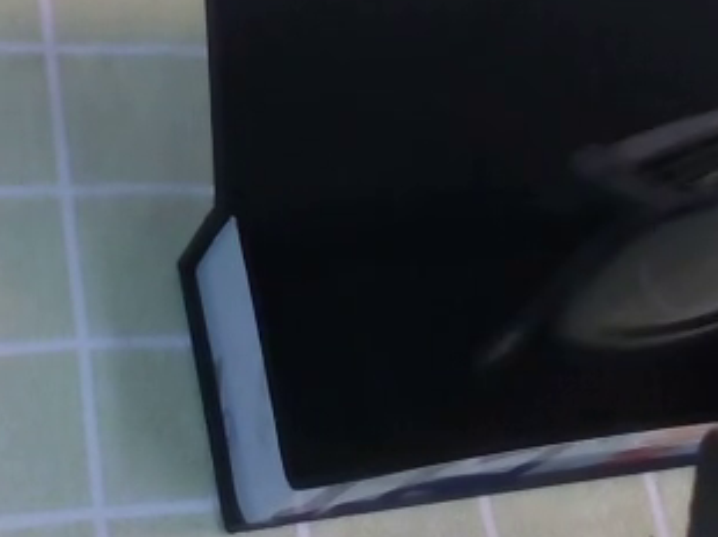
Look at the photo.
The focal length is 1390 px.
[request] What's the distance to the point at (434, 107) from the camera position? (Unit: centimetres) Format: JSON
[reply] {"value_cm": 31.9}
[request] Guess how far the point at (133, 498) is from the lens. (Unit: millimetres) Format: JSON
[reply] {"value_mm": 316}
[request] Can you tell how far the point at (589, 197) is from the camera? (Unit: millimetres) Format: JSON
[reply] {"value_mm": 329}
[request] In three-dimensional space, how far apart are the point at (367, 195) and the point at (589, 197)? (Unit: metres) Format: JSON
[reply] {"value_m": 0.054}
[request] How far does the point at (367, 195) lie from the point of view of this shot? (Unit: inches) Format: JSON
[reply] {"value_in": 12.4}
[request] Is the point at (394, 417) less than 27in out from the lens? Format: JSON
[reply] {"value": true}
